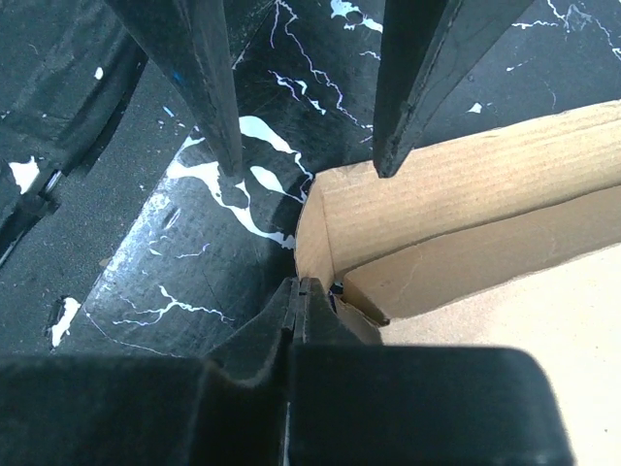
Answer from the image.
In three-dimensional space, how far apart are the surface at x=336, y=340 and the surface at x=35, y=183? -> 13.9 centimeters
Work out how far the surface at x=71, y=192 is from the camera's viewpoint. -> 16.6 centimeters
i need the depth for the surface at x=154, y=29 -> 8.3 centimeters
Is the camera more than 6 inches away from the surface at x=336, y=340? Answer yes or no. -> No
